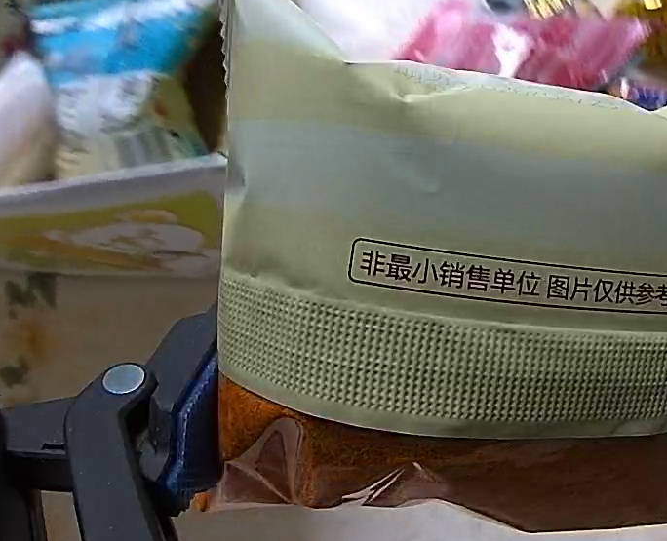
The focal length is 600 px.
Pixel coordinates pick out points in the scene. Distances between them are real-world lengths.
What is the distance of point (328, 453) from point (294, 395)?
11 millimetres

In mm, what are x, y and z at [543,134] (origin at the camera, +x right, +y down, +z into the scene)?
(28, -18, 76)

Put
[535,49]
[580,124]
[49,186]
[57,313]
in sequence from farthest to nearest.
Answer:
[57,313]
[535,49]
[49,186]
[580,124]

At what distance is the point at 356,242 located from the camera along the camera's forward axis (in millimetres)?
81

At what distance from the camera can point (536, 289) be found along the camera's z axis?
3.03 inches

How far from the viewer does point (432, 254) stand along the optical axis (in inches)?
3.10

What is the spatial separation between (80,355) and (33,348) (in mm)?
32

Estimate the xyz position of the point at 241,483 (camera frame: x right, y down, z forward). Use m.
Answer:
(-0.016, 0.035, 0.094)

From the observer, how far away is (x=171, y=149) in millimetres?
265

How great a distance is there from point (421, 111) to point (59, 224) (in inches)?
6.96

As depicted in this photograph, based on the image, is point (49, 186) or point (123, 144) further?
point (123, 144)

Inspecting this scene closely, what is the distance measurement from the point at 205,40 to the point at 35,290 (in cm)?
17.7

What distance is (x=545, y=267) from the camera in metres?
0.077

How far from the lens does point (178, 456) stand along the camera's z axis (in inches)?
3.17

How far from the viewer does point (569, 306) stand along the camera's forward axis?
0.077 metres

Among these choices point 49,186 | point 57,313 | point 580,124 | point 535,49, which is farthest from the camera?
point 57,313

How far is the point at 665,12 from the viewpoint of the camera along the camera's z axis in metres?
0.286

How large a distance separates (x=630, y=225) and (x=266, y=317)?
0.052 meters

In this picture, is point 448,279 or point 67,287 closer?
point 448,279

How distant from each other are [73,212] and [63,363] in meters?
0.147

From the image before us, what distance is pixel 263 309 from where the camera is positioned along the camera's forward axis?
0.086 meters

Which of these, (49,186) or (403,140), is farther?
(49,186)

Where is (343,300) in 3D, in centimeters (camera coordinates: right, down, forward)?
(0.1, 0.4, 8.2)
